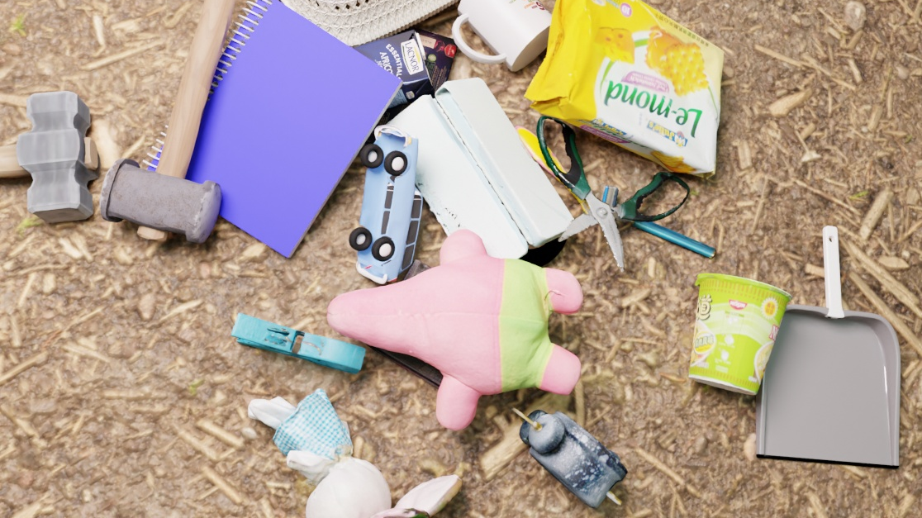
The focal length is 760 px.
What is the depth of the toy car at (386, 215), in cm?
74.6
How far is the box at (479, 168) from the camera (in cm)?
79.0
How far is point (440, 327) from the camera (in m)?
0.66
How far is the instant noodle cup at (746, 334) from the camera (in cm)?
78.7
